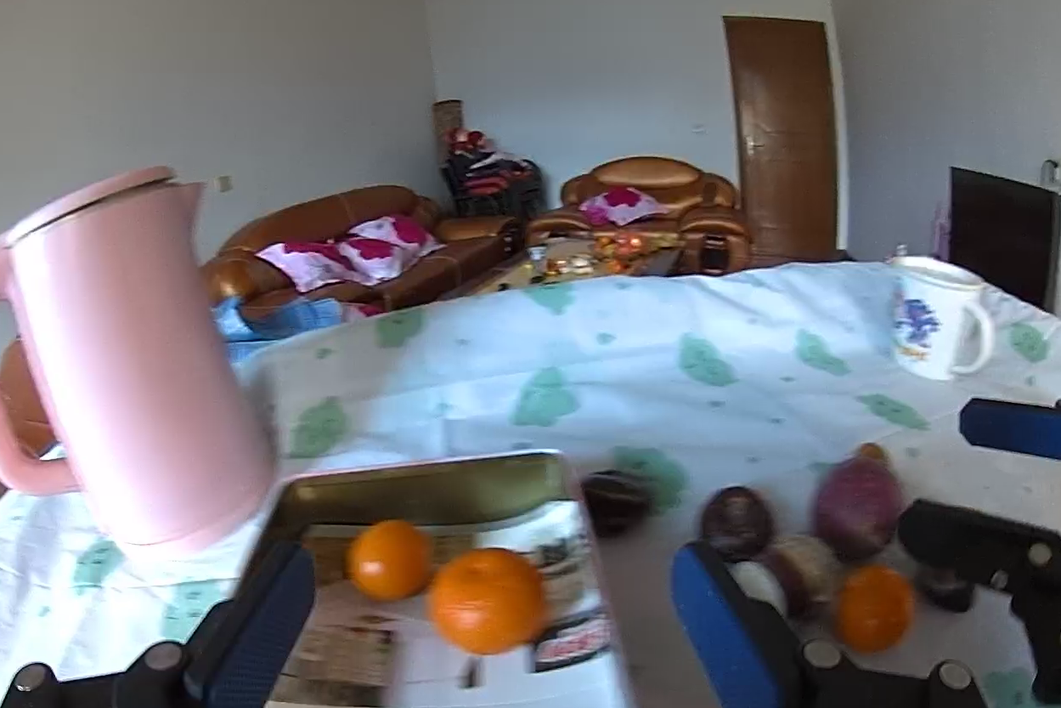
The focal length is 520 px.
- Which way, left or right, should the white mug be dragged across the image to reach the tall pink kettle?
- left
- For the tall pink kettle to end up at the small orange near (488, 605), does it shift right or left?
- right
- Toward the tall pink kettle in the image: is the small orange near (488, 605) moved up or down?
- up
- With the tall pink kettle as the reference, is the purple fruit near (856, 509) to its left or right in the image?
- right
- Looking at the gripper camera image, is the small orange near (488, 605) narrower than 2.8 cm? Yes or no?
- no
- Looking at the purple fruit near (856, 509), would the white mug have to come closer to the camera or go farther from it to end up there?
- closer
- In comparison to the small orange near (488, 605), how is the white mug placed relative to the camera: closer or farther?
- farther
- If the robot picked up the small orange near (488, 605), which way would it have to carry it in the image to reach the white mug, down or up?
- up
